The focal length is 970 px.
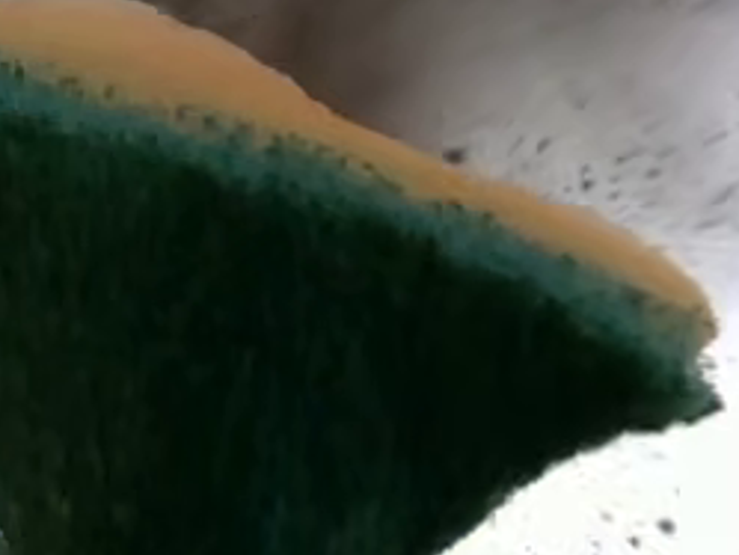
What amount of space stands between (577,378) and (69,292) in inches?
1.36

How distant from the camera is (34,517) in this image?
0.217ft

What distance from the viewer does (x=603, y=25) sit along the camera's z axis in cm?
13.3

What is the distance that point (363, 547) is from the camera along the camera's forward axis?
6.7 cm

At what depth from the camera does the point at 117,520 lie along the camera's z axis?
2.53 inches

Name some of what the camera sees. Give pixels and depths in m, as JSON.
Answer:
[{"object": "sponge", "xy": [188, 390], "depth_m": 0.063}]

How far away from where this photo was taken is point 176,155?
0.201ft

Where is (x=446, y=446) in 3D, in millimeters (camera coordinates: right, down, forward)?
(5, 11, 67)

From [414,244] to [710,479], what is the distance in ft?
0.337

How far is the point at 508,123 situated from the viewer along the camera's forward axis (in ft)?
0.437

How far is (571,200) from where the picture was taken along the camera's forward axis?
0.452 feet

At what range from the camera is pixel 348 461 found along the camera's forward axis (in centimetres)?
6.5

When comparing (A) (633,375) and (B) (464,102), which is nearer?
(A) (633,375)

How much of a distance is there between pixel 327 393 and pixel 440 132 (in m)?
0.073

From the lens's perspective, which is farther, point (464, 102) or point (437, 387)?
point (464, 102)

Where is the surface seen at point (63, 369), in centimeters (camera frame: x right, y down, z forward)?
(-2.1, 0.6, 6.5)
